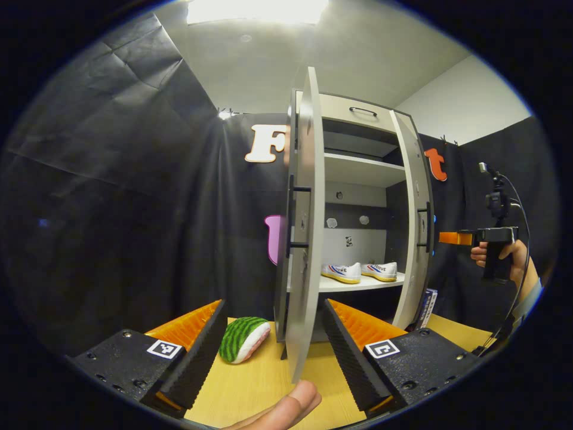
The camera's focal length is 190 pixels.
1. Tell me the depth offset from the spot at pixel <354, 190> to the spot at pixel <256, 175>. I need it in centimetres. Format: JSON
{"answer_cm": 16.0}
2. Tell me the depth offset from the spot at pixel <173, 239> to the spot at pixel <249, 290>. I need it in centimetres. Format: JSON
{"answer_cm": 27.2}
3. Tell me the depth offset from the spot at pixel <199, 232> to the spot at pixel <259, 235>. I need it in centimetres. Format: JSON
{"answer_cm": 15.0}
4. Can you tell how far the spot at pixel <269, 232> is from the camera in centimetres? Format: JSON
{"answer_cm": 89.9}
